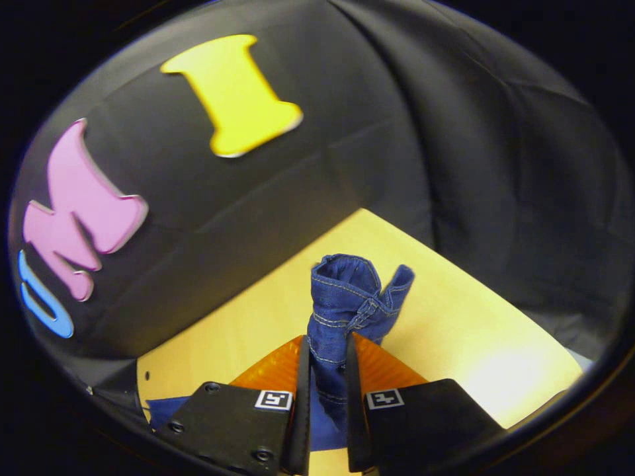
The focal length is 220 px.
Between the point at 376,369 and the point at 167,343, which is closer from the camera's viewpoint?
the point at 376,369

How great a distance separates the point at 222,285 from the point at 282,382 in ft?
1.336

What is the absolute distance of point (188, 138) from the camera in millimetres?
245

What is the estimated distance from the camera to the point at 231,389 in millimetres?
59

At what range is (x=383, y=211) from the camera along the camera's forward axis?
533 mm

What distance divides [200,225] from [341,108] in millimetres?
351

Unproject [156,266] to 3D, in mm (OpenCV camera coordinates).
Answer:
(-314, 61, 321)

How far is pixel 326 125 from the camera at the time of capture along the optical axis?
0.331 meters

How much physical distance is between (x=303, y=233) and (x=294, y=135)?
0.228 meters

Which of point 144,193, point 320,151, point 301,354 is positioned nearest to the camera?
point 301,354

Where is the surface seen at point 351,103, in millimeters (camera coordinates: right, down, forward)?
(64, -295, 328)

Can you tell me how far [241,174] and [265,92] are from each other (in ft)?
0.533

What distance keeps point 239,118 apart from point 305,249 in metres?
0.333

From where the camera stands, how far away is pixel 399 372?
7.4 cm

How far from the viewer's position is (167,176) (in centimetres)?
25.8

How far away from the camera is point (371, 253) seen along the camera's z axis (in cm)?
37.8

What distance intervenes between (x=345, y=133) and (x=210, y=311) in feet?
1.802

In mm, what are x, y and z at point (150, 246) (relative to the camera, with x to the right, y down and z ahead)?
(-305, 16, 298)

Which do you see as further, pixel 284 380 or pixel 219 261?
pixel 219 261

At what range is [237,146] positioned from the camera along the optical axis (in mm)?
286

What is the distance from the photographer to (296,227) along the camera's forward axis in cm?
43.4

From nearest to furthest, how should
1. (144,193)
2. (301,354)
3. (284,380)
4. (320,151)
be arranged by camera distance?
(284,380) → (301,354) → (144,193) → (320,151)

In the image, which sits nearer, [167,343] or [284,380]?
[284,380]
